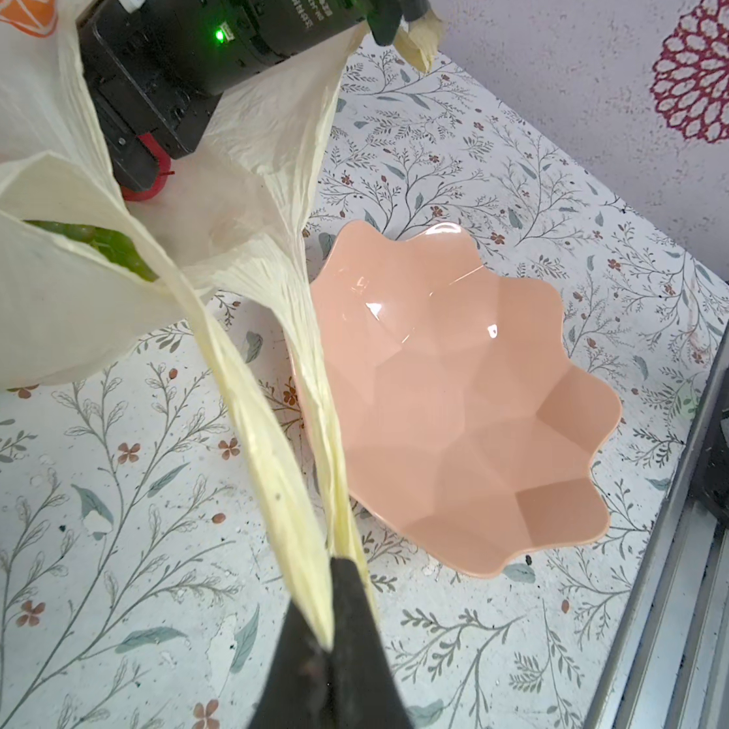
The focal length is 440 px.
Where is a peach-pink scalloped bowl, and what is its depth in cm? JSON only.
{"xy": [479, 423], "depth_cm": 35.0}
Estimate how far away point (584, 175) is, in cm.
60.7
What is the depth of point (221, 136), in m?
0.229
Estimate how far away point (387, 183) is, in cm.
48.1
